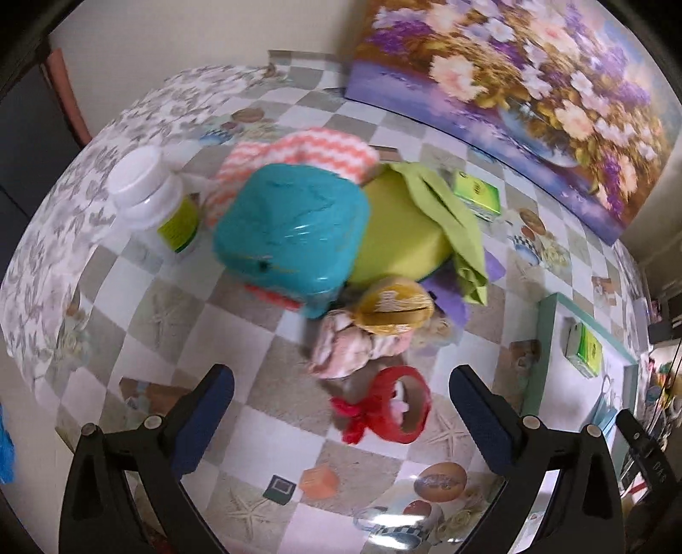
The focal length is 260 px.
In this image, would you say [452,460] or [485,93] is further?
[485,93]

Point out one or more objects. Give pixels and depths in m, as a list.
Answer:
- red tape roll [398, 407]: 0.169 m

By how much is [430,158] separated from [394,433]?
320mm

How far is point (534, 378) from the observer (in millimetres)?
197

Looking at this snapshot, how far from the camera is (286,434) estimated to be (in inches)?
6.93

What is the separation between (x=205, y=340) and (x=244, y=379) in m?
0.047

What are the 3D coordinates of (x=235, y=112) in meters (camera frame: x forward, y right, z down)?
(0.304, -0.157, -0.273)

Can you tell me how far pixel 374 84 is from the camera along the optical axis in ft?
0.997

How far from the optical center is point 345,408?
0.562 ft

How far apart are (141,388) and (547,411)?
402mm

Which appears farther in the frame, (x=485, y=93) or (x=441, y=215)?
(x=485, y=93)

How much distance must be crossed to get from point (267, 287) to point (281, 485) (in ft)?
0.503

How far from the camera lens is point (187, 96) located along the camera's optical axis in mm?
328

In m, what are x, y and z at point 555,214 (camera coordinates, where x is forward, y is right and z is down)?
(0.303, 0.351, -0.128)

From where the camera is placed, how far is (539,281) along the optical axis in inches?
9.93

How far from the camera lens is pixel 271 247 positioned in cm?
13.3

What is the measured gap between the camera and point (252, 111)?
1.009 ft

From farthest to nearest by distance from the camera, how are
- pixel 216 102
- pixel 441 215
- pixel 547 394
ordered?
pixel 216 102 > pixel 547 394 > pixel 441 215
